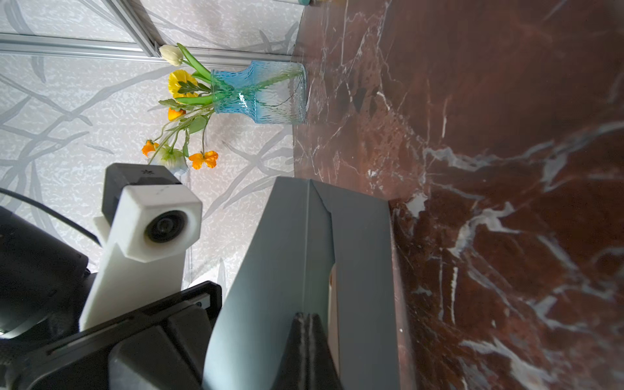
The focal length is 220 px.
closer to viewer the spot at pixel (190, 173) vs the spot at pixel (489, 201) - The spot at pixel (489, 201).
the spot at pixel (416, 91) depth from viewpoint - 151 millimeters.
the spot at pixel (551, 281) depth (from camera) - 85 millimeters.
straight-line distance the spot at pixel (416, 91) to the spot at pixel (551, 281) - 120 millimeters.
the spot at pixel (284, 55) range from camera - 688 millimeters.
